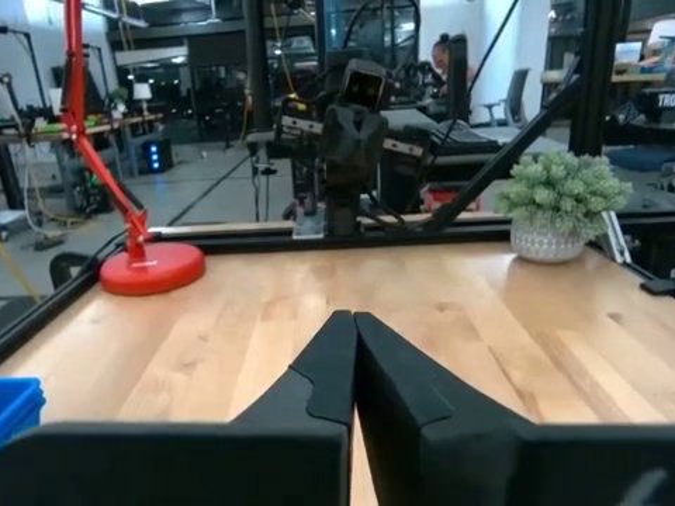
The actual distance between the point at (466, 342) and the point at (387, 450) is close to 40 cm.
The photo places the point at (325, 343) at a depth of 9 cm.
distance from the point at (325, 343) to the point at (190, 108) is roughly 476 cm
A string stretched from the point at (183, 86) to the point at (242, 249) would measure 417 cm.
